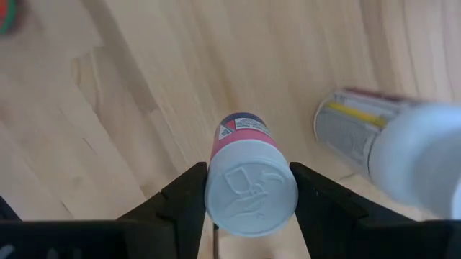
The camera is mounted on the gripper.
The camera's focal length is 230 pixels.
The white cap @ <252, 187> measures 1.4 inches across.
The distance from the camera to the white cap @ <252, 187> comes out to 3.6 inches.
